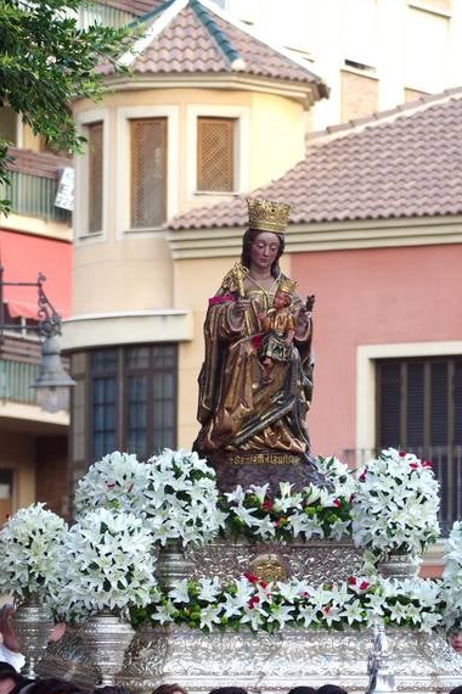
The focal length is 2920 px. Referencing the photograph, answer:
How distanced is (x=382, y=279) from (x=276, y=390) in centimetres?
1705

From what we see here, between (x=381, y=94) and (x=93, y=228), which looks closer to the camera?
(x=93, y=228)

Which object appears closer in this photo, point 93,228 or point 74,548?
point 74,548

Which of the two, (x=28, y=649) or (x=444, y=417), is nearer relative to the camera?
(x=28, y=649)

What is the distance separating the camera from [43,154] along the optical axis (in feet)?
142

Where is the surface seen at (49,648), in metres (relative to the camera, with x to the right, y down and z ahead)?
(-1.00, 1.65, 16.02)

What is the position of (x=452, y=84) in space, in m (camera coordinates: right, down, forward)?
(3.62, -4.27, 47.70)

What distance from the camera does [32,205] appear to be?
42610mm

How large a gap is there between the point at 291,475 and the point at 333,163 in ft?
61.7

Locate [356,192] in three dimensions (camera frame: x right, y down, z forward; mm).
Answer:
(1432, -1750, 33270)

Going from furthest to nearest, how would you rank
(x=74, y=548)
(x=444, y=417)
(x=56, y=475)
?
(x=56, y=475) > (x=444, y=417) > (x=74, y=548)

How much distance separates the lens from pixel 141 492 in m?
15.2

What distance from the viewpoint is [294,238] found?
1311 inches

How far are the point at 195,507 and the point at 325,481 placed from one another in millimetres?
1015

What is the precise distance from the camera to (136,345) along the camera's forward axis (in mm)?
34242

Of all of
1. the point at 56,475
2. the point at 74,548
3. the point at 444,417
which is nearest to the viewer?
the point at 74,548

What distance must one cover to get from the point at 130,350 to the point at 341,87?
12800 mm

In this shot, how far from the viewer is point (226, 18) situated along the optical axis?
117 feet

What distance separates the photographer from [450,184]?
32685mm

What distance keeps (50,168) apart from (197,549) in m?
28.1

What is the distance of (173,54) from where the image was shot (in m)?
34.5

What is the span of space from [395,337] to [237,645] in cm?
1811

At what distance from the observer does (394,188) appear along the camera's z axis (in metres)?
33.0
